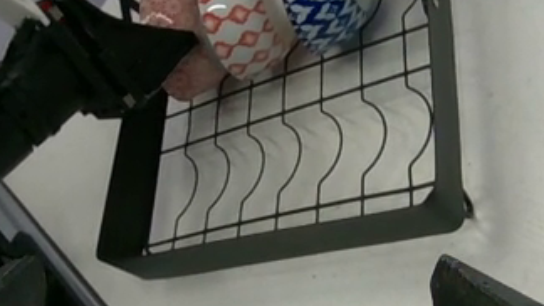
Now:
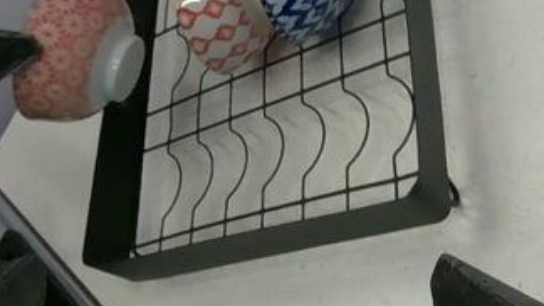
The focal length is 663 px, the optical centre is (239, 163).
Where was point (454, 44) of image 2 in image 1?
[473, 61]
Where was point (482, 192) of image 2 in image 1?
[496, 207]
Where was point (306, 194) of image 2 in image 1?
[321, 199]
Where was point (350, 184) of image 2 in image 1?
[365, 191]
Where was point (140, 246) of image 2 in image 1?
[153, 245]
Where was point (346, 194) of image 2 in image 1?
[361, 201]
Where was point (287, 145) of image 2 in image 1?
[304, 152]
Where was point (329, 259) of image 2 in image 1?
[341, 267]
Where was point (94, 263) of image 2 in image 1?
[107, 259]
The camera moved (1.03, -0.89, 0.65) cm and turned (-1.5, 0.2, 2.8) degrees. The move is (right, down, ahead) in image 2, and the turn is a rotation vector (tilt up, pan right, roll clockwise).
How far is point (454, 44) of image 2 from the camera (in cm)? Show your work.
In image 1: (473, 61)
Lens distortion: small
Without the rotation = (473, 61) rotated by (1.5, -0.2, -2.8) degrees = (466, 32)
Parallax in x = 466 - 454 = 12 px
Pixels from centre = 466 - 239 = 227 px
Depth = (focal length * move right - pixels from centre * move ahead) / parallax = (663 * 1.03 - 227 * 0.65) / 12 = (682.89 - 147.55) / 12 = 535.34 / 12 = 44.6 cm
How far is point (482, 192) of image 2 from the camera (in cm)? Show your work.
In image 1: (496, 207)
Lens distortion: small
Without the rotation = (496, 207) rotated by (1.5, -0.2, -2.8) degrees = (494, 177)
Parallax in y = 177 - 192 = -15 px
Pixels from centre = 177 - 163 = 14 px
Depth = (focal length * move down - pixels from centre * move ahead) / parallax = (663 * (-0.89) - 14 * 0.65) / (-15) = (-590.07 - 9.1) / (-15) = -599.17 / (-15) = 39.9 cm
